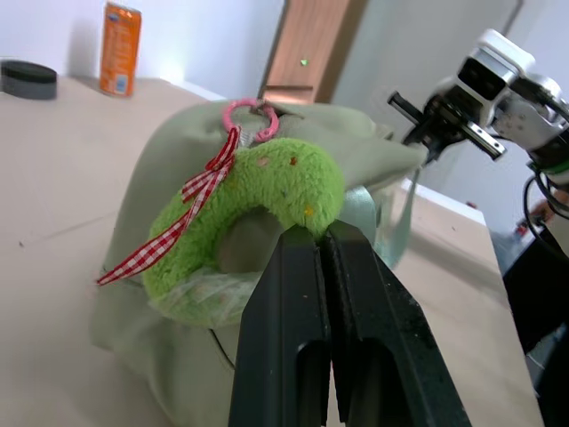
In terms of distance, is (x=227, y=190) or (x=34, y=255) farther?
(x=34, y=255)

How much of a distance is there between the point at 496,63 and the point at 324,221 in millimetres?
289

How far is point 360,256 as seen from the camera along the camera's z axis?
0.239 feet

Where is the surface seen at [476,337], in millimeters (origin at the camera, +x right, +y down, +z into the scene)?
(177, 117, 326)

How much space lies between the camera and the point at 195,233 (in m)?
0.117

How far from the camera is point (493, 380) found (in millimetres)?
280

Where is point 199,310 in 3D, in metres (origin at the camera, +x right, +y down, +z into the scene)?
(-0.029, 0.031, 0.112)

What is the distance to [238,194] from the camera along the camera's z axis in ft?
0.369

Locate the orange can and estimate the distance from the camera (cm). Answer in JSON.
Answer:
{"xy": [118, 49], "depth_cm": 59.3}

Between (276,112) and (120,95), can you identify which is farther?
(120,95)

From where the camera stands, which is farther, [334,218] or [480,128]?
[480,128]

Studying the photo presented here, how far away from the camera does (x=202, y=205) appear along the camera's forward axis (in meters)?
0.115

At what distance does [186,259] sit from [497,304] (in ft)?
1.318

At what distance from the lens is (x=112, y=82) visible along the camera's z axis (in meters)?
0.611

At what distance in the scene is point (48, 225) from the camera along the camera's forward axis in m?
0.278

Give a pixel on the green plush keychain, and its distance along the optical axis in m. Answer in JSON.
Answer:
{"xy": [268, 190], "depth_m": 0.103}

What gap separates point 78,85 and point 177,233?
670mm

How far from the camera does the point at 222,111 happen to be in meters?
0.147

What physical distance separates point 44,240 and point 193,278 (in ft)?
0.693
